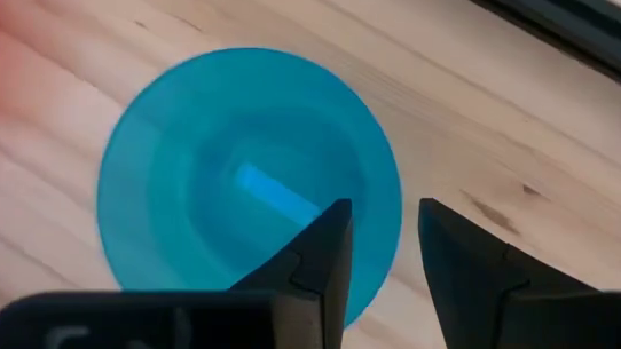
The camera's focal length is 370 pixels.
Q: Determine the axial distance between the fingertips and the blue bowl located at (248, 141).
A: Around 7.9 cm to go.
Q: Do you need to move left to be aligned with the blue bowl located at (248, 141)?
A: yes
